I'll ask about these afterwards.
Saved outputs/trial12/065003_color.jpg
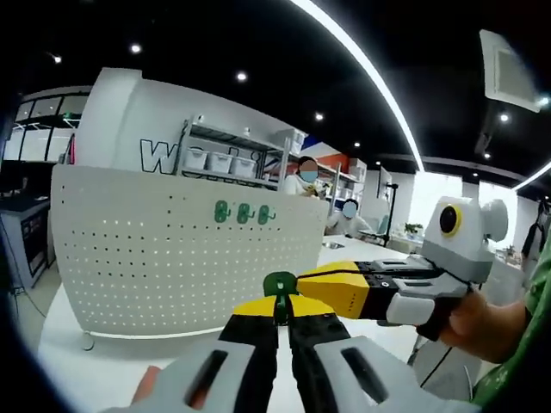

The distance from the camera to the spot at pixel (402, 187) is 16 ft.
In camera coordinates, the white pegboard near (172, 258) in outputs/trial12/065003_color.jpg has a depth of 1 ft.
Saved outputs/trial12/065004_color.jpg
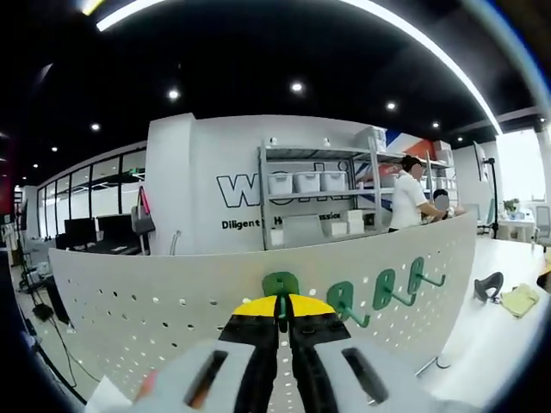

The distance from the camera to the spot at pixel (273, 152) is 7 ft.
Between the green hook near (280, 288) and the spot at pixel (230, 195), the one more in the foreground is the green hook near (280, 288).
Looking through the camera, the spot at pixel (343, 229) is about 7 ft away.
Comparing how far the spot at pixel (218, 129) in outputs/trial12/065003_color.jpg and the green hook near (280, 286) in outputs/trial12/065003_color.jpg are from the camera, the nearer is the green hook near (280, 286) in outputs/trial12/065003_color.jpg.
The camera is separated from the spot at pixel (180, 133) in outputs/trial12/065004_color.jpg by 7 ft.
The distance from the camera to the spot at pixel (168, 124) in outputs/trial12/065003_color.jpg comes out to 7 ft.
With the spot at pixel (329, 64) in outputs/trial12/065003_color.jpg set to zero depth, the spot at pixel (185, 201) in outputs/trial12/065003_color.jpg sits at -5 ft.
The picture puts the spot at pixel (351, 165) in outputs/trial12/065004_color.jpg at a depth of 9 ft.
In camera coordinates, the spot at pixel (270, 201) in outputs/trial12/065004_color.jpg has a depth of 8 ft.
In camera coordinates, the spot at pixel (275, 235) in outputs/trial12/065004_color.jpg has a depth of 7 ft.
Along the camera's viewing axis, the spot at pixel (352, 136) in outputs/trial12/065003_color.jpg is 13 ft out.
